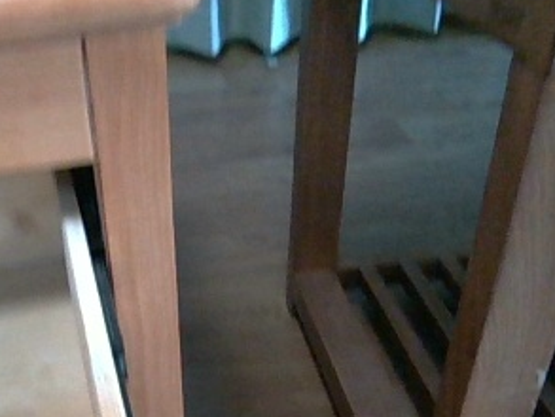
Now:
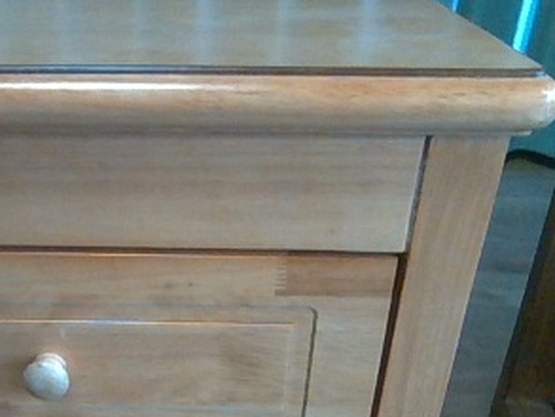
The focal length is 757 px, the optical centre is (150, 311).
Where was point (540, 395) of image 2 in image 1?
[325, 265]
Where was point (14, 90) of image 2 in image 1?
out of view
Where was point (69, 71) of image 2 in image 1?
out of view
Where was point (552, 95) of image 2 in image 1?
out of view
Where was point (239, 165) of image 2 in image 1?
out of view
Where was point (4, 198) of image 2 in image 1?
out of view
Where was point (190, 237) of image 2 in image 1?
out of view
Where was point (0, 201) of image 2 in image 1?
out of view
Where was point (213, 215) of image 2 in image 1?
out of view
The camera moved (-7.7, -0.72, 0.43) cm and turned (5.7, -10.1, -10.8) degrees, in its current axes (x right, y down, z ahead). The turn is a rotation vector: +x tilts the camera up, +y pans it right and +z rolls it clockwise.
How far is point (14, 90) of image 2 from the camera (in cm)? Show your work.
Same point in image 1: out of view, so can't triangulate
Depth by eye ≈ 32.4 cm
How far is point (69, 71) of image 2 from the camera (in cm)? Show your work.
Same point in image 1: out of view, so can't triangulate
Depth by eye ≈ 32.6 cm
